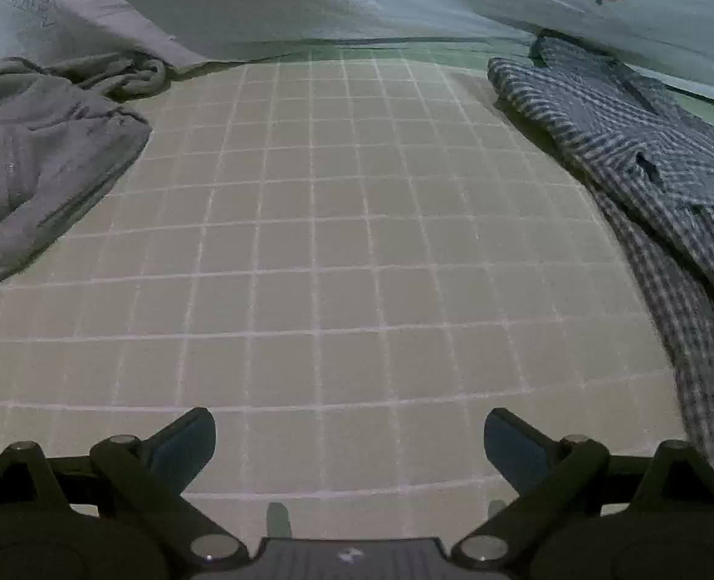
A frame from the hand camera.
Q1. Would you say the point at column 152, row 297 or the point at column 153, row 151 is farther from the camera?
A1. The point at column 153, row 151 is the farther one.

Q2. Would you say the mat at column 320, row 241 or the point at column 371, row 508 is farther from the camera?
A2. The mat at column 320, row 241 is the farther one.

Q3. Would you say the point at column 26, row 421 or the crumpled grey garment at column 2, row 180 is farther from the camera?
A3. The crumpled grey garment at column 2, row 180 is the farther one.

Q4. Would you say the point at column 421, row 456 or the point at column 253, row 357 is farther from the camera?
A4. The point at column 253, row 357 is the farther one.

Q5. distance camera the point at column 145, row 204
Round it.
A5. About 33 cm from the camera.

